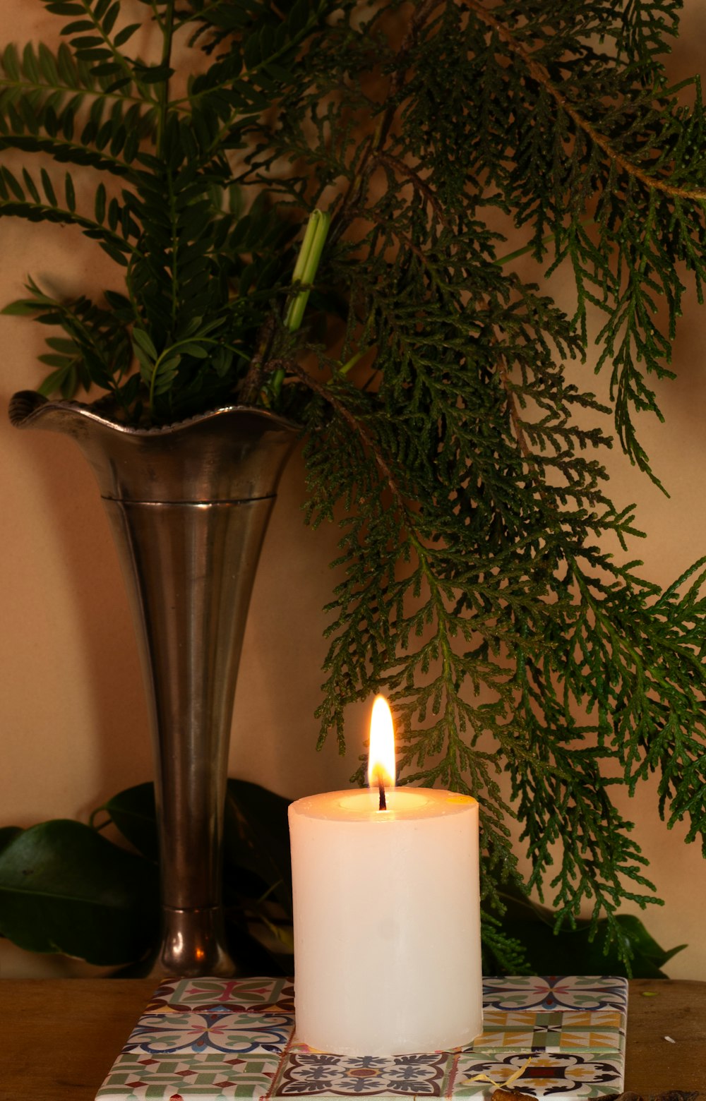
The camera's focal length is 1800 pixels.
Query: Find the distance between the candle rim located at [375, 816] and the thick green stem located at [303, 281].
1) 45.0 cm 2) 14.4 cm 3) 25.4 cm
Result: 3) 25.4 cm
Query: How far is the metal vase located at [186, 620] to the lit candle located at [385, 915]?
1) 11.2 cm 2) 6.6 cm 3) 19.0 cm
Result: 3) 19.0 cm
Query: please estimate depth for the lit candle located at [385, 915]
1) 600.7 cm 2) 132.4 cm 3) 62.2 cm 4) 282.1 cm
Result: 3) 62.2 cm
Query: In the real world, how long is the candle rim located at [375, 816]?
1) 11.9 cm 2) 6.7 cm 3) 3.8 cm
Result: 2) 6.7 cm
Query: Before I go further, how long is the fluted vase rim located at [43, 405]?
1) 11.8 cm 2) 7.4 cm 3) 2.8 cm 4) 4.6 cm
Result: 1) 11.8 cm
Query: Which has the bigger maximum extent, the metal vase located at [186, 620] or the lit candle located at [385, 915]?
1) the metal vase 2) the lit candle
Result: 1) the metal vase
Query: What's the distance from my viewpoint to the candle rim located at [375, 816]?
1) 62.6 cm 2) 106.2 cm
Result: 1) 62.6 cm
